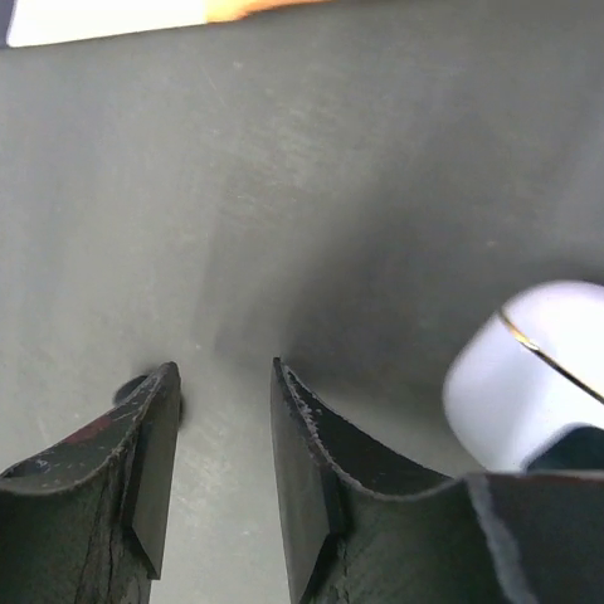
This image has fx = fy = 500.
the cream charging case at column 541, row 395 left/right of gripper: right
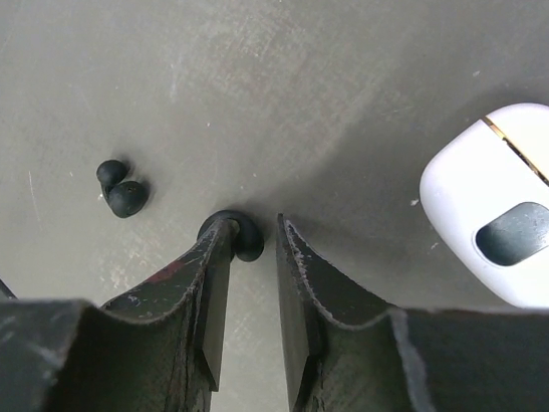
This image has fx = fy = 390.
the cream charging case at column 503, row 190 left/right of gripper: right
